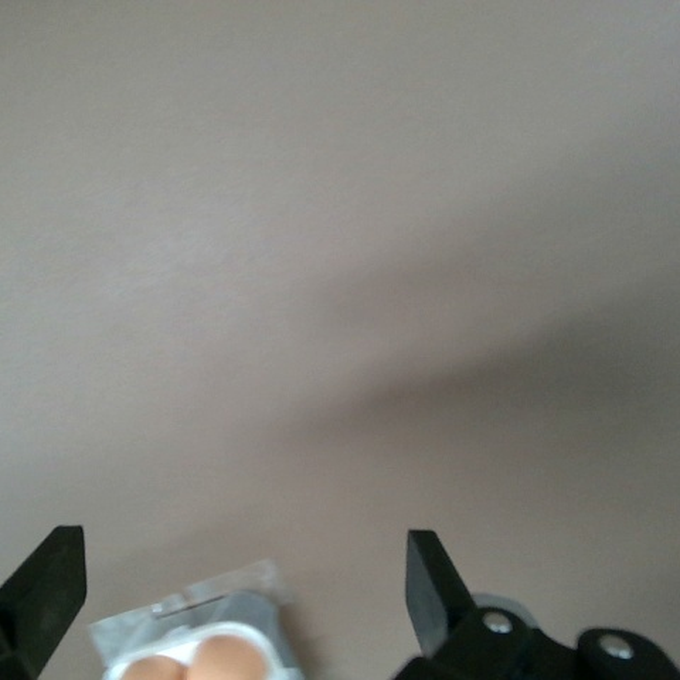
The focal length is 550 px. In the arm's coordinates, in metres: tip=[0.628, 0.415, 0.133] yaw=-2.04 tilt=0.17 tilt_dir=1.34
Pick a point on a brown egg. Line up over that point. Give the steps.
Brown egg: at (224, 658)
Spot straight below the gripper: (306, 413)
Error right in the picture: about -0.041 m
Error up in the picture: about -0.129 m
Picture right, in the arm's axes = (cos(yaw), sin(yaw)) = (cos(-2.04), sin(-2.04)) = (-0.452, -0.892)
Picture up, in the arm's axes = (-sin(yaw), cos(yaw)) = (0.892, -0.452)
Move = error right * picture right + error up * picture up = -0.041 * (-0.452, -0.892) + (-0.129) * (0.892, -0.452) = (-0.097, 0.095) m
Goal = tip + move = (0.628, 0.415) + (-0.097, 0.095) = (0.531, 0.510) m
Length of the move = sqrt((-0.097)^2 + 0.095^2) = 0.136 m
Lined up before the move (within 0.02 m)? 0.136 >= 0.02, so no
